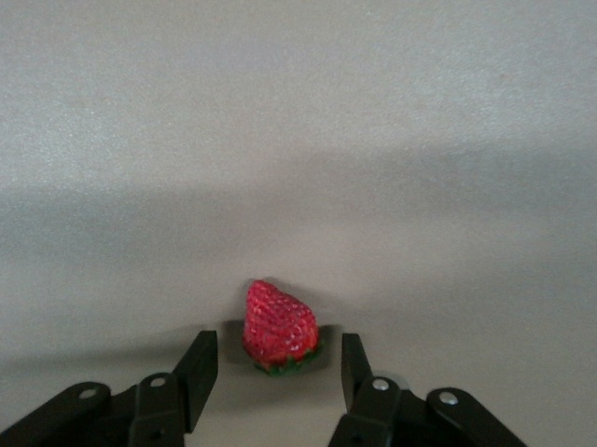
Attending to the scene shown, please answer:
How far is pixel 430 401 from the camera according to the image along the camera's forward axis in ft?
0.345

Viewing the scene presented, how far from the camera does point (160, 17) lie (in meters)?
0.135

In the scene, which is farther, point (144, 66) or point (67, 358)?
point (67, 358)

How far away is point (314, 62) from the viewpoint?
14.1cm

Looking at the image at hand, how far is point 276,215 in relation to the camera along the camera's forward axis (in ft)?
0.496

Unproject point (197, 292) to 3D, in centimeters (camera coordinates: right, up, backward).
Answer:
(-4.5, -2.8, -15.6)

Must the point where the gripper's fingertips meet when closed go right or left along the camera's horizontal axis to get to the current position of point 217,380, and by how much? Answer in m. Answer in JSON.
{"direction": "left", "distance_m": 0.028}

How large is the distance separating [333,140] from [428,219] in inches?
2.08

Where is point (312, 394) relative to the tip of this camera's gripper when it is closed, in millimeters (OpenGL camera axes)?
(15, -15, -3)

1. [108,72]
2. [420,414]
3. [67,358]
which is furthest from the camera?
[67,358]

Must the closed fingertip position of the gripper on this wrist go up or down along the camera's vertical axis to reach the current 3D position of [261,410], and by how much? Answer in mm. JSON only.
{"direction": "down", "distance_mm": 23}

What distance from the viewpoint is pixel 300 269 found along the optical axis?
0.156 meters

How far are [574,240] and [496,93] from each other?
74 millimetres

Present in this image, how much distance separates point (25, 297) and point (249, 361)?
3.94 inches

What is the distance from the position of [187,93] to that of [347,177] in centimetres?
7.2

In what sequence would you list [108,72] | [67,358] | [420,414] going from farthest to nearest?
1. [67,358]
2. [108,72]
3. [420,414]

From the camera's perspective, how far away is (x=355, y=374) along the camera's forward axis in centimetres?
12.4

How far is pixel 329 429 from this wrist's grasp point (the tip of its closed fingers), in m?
0.042

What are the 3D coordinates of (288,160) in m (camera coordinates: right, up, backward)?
(-0.005, 0.027, -0.147)

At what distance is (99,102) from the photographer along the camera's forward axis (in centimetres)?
14.0

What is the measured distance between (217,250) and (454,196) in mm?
103

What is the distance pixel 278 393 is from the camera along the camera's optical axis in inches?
6.54

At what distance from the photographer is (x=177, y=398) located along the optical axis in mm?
107

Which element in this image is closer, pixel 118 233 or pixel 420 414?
pixel 420 414

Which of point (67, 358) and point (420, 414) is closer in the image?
point (420, 414)

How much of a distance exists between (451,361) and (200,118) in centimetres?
15.4

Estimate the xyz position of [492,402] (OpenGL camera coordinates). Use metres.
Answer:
(0.092, -0.084, -0.172)
